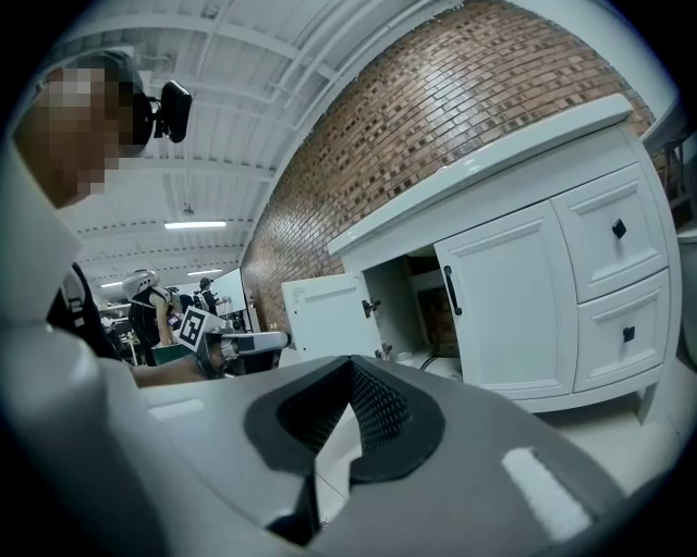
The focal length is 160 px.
> Is the spot at pixel (282, 299) more distant from the camera than 490 centimeters? Write 1 for yes and 0 for no.
0
> Find the distance between the spot at pixel (206, 224) and the spot at pixel (435, 209). Round it. Use a full sentence.
The segment joining the spot at pixel (206, 224) and the spot at pixel (435, 209) has a length of 431 centimeters.
> depth from camera for the spot at pixel (355, 240)
Round it. Tell me briefly.
The spot at pixel (355, 240) sits 54 centimeters from the camera.
> depth of the spot at pixel (306, 185)
Round it. Use a full sentence.
The spot at pixel (306, 185) has a depth from the camera of 161 centimeters.
